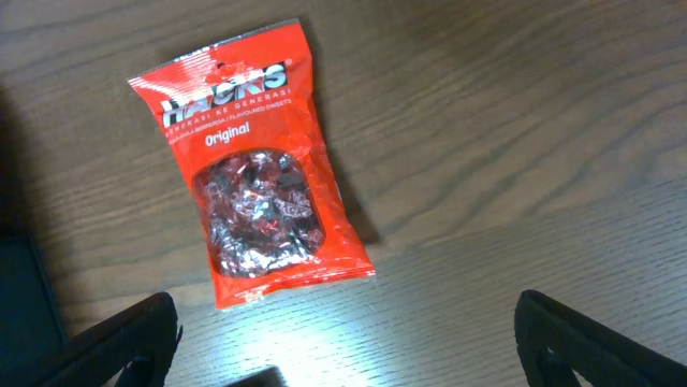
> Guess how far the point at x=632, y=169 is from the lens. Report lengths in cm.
21.9 centimetres
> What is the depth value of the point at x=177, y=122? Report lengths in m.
0.225 metres
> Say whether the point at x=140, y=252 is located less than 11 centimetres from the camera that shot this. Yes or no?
no
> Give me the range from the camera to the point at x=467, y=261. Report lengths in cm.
23.3 centimetres
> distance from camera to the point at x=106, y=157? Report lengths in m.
0.256 metres
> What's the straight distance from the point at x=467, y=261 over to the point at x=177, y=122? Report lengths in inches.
8.3 inches
